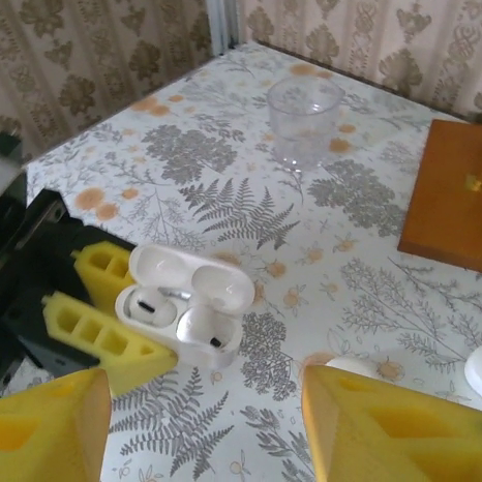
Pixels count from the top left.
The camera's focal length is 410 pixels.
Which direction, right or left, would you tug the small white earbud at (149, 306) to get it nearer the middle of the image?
right
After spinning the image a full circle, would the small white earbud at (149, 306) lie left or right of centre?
left
